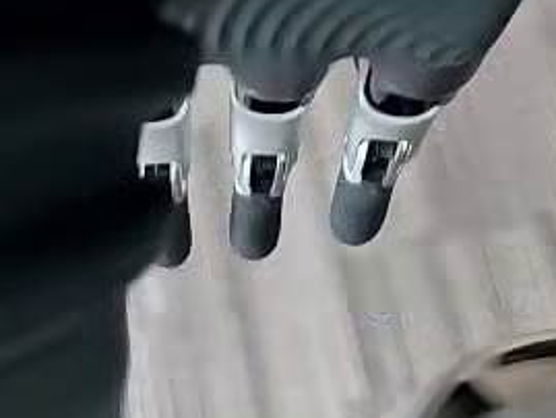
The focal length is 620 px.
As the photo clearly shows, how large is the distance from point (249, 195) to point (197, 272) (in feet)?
1.721

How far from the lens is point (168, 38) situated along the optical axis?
0.207ft

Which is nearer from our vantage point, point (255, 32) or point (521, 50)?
point (255, 32)

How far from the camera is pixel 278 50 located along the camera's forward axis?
0.277 ft

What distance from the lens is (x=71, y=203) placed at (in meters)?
0.059

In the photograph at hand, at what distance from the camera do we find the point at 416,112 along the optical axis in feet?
0.500

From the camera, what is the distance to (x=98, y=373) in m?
0.064

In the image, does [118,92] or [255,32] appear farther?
[255,32]

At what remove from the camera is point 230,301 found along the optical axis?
66.8 cm

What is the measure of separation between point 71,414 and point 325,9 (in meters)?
0.054

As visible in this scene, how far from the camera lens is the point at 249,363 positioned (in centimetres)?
64.0

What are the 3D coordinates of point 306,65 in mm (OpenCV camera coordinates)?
(4, -19, 89)

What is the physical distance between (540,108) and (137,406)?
0.498 metres

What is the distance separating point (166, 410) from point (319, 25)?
0.642 meters

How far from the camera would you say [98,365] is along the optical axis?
0.064 m

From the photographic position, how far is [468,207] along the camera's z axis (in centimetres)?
60.6

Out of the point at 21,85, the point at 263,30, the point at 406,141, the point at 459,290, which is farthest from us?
the point at 459,290

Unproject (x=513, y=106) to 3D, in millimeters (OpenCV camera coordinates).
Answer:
(209, -88, 619)

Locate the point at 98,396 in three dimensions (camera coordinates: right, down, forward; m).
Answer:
(-0.019, 0.020, 0.064)

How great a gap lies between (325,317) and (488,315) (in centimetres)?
14.8

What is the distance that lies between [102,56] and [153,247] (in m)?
0.021

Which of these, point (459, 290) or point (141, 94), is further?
point (459, 290)

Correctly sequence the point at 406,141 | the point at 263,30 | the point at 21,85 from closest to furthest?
the point at 21,85
the point at 263,30
the point at 406,141
